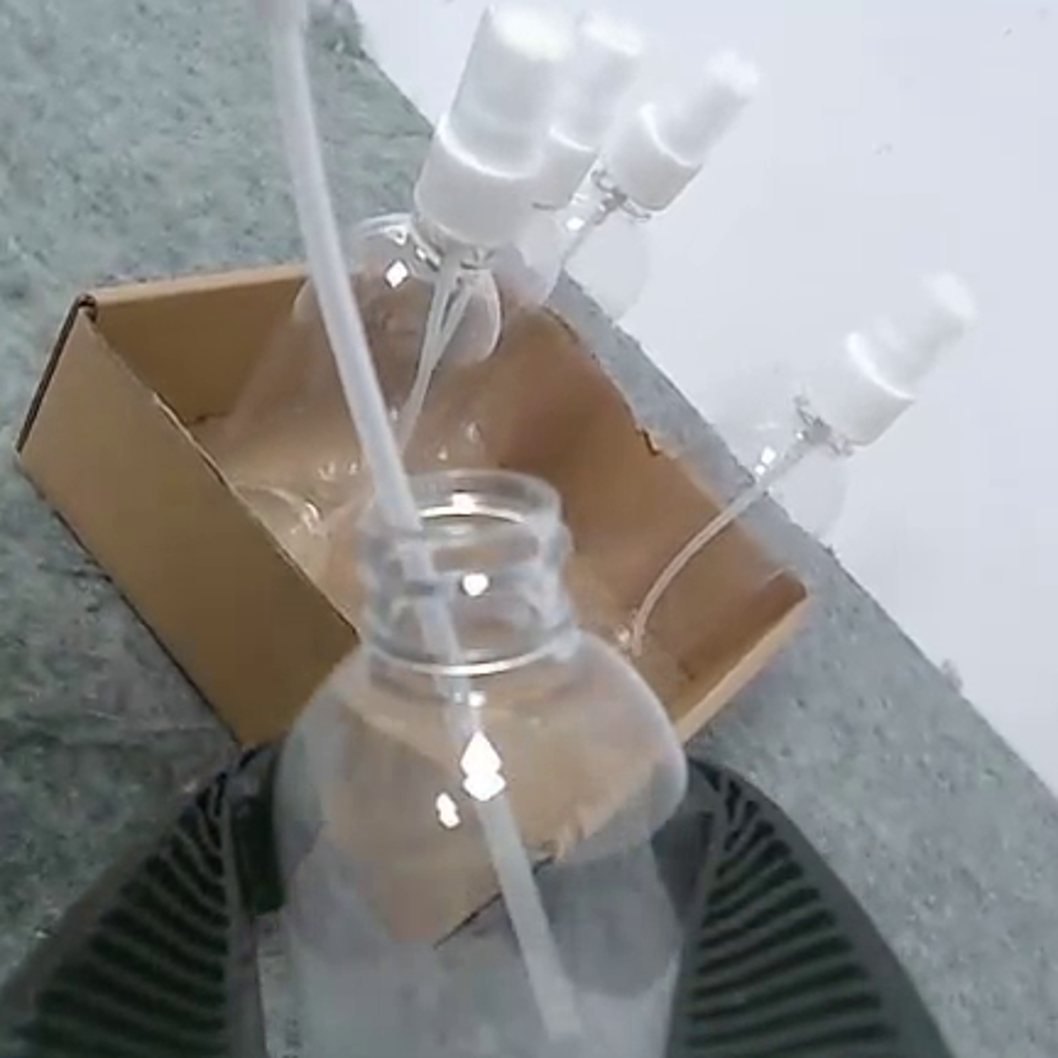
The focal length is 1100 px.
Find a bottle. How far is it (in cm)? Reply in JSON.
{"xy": [535, 723], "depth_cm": 11.4}
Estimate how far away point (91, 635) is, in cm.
24.4
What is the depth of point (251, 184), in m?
0.395
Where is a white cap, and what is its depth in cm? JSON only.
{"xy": [486, 155], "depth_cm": 20.4}
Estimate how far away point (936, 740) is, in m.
0.418
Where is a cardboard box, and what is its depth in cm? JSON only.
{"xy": [637, 515], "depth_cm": 34.5}
